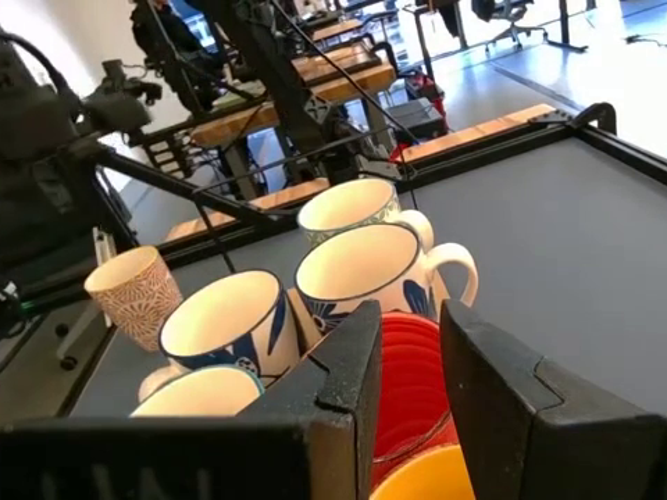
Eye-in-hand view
**In this image, is the yellow mug @ (430, 478) less than 20 centimetres from the tips of the fingers?**
Yes.

**How far is the blue-rimmed mug @ (199, 334) in front of your fingers, counting only the gripper's forward direction, in centimeters?**
15.9 centimetres more.

**Teleop check — nudging the hand 40 centimetres forward, would it still be short of the handle @ (449, 252)?**
No.

**Is the blue-rimmed mug @ (199, 334) to the gripper's left or to its right?**
Left, that's it.

**The handle @ (449, 252) sideways from the fingers: how far, in centimeters?**
I'd say 3.5 centimetres to the right.

